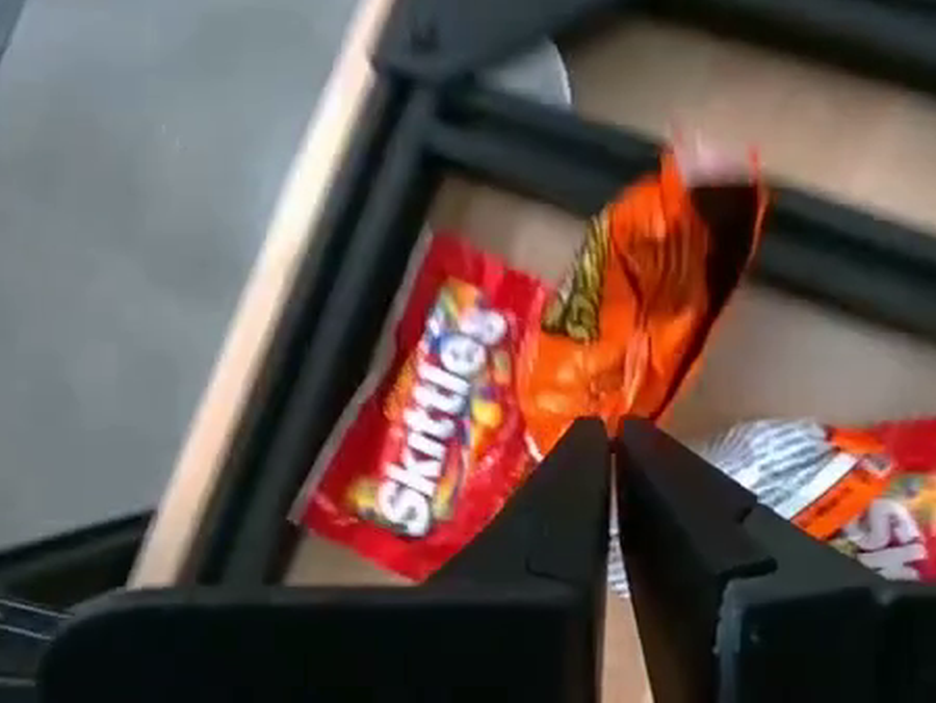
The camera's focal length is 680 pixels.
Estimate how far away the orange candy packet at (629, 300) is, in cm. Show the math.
Physical span: about 3.0 cm
Edges: (573, 266), (703, 345)
Apparent span = sqrt((703 - 573)^2 + (345 - 266)^2) = 152 px
Depth = focal length * physical span / apparent span = 680 * 3.0 / 152 = 13.4 cm
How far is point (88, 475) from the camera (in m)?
1.191
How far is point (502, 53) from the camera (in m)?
0.159
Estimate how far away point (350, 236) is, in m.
0.169
